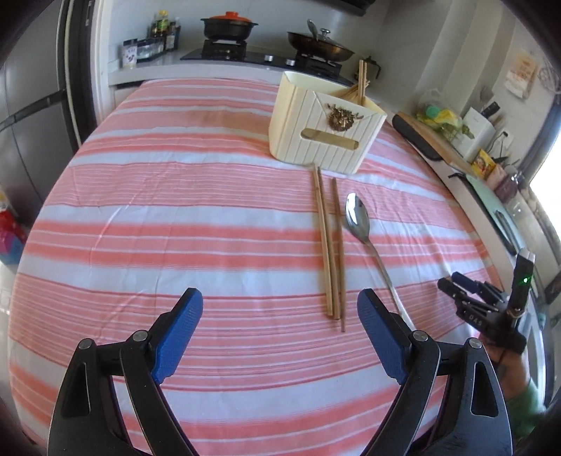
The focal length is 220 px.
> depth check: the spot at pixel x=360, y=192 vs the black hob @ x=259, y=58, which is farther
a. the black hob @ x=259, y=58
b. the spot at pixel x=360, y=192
a.
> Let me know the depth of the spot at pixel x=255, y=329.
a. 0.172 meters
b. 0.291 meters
a.
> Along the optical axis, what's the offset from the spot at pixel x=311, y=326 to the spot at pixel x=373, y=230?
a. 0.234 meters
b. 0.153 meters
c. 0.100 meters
c.
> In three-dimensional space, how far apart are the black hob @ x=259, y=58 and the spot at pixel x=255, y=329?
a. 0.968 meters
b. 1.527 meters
a.
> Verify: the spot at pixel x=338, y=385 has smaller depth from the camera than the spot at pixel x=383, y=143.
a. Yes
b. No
a.
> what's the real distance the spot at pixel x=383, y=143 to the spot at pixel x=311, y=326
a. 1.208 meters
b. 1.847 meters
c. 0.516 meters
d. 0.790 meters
c.
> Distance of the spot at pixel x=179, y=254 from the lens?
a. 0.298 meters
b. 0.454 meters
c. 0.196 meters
c.
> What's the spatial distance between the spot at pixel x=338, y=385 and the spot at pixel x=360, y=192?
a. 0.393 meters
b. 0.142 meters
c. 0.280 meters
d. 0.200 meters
c.
